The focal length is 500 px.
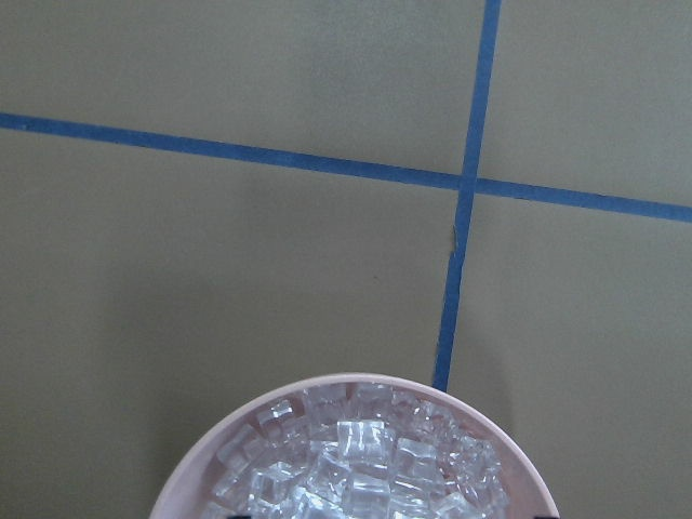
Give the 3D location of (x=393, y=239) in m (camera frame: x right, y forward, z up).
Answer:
(0.030, 0.328, 0.012)

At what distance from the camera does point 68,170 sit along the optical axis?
323 mm

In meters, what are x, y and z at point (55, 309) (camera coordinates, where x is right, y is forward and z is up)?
(-0.189, 0.324, -0.034)

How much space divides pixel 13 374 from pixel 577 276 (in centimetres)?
37.6

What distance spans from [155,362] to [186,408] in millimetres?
36

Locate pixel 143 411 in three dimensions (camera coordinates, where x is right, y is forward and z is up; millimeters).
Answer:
(-133, 326, -100)

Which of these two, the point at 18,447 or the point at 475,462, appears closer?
the point at 475,462

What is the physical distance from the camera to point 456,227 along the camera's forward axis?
0.329 metres

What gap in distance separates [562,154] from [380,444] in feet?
0.719

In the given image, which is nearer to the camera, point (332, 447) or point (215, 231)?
point (332, 447)

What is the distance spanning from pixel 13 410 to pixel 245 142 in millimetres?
231

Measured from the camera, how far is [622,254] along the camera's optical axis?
0.332 meters

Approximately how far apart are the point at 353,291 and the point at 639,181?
0.204 meters

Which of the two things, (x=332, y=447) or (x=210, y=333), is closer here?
(x=332, y=447)

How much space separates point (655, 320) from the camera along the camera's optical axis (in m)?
0.333

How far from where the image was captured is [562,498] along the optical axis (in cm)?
33.3

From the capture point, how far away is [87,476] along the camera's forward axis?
325 millimetres

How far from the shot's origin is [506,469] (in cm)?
25.8

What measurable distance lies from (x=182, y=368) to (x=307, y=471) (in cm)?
11.1

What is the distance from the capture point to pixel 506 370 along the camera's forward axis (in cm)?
33.1

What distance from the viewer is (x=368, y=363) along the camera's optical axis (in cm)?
32.9
